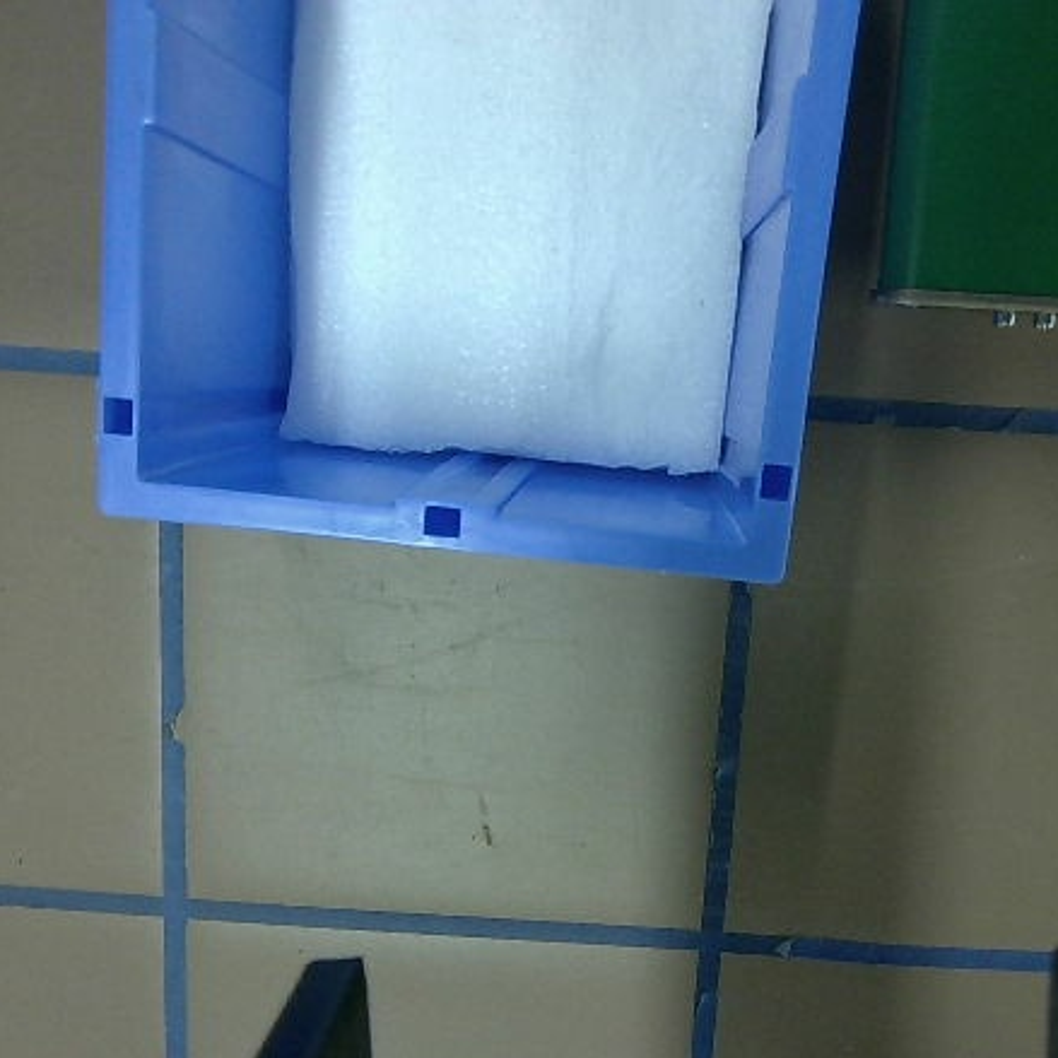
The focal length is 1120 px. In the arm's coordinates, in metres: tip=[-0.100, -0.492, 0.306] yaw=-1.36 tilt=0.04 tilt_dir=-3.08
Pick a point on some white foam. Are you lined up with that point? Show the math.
White foam: pixel (519, 169)
Where the gripper would land: (652, 609)
Gap right in the picture ≈ -0.046 m
Gap up in the picture ≈ 0.168 m
Picture right, in the arm's axes = (cos(yaw), sin(yaw)) = (cos(-1.36), sin(-1.36)) = (0.209, -0.978)
Picture up, in the arm's axes = (-sin(yaw), cos(yaw)) = (0.978, 0.209)
Move = gap right × picture right + gap up × picture up = -0.046 × (0.209, -0.978) + 0.168 × (0.978, 0.209) = (0.155, 0.080) m
Goal = tip + move = (-0.100, -0.492) + (0.155, 0.080) = (0.055, -0.412) m
Distance to move = √(0.155² + 0.080²) = 0.174 m
Lined up (within 0.02 m)? 0.174 ≥ 0.02, so no
